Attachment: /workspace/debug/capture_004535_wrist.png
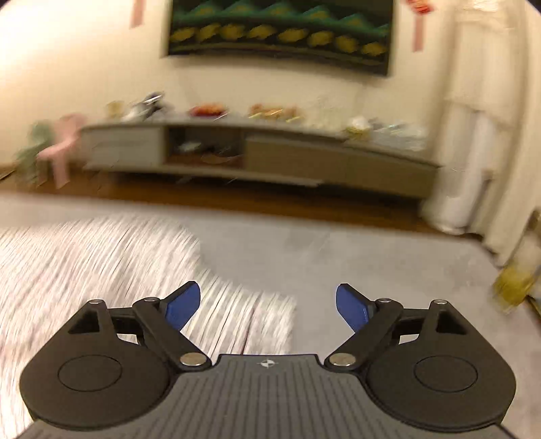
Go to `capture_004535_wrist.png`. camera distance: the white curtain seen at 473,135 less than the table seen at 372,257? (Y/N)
N

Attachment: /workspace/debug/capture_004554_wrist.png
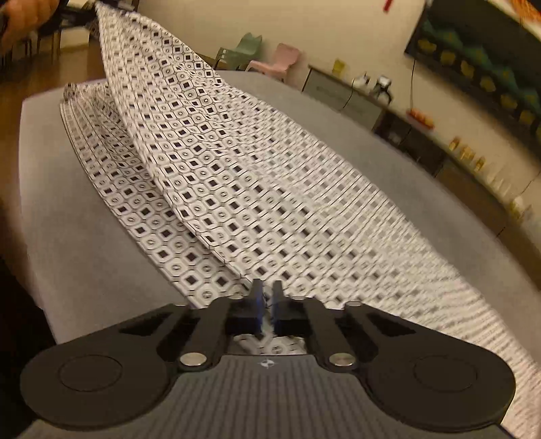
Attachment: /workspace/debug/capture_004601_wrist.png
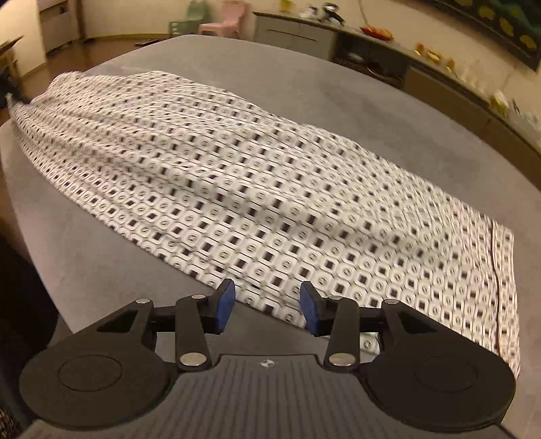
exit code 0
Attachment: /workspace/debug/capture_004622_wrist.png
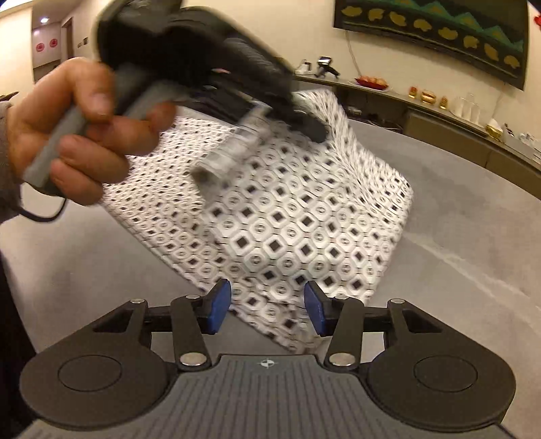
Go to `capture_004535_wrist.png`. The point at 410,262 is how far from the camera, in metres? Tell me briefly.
0.35 meters from the camera.

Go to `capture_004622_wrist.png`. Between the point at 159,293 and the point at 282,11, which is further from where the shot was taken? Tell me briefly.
My answer is the point at 282,11.

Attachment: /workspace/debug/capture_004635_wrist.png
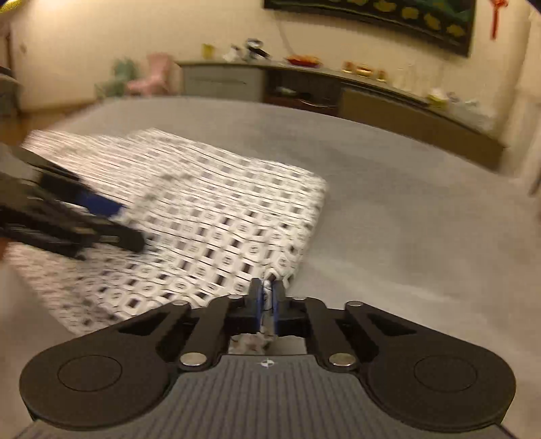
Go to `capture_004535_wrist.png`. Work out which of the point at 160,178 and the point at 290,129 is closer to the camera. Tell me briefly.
The point at 290,129 is closer.

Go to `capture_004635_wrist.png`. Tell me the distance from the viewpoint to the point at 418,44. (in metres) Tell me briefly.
Somewhere near 1.12 meters.

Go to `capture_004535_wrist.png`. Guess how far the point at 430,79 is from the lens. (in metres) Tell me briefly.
Somewhere near 1.25 meters.

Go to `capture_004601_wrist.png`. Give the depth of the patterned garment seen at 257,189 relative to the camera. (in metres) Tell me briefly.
Around 0.22 meters.

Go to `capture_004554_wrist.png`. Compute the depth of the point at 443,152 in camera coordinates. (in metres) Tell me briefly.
Roughly 1.21 meters from the viewpoint.

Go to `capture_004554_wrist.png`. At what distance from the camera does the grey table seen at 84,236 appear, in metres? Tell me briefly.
Close to 0.17 meters.

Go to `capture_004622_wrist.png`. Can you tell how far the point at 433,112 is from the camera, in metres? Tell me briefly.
That's 1.17 meters.

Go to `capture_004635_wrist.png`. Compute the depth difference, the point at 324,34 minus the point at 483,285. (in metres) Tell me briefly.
The gap is 1.09 meters.

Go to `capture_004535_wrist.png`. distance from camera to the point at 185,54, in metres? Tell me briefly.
The point at 185,54 sits about 1.23 meters away.

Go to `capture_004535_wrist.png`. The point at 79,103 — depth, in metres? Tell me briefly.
Its depth is about 1.42 meters.

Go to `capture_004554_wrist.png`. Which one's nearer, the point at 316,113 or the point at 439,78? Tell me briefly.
The point at 316,113, by the look of it.

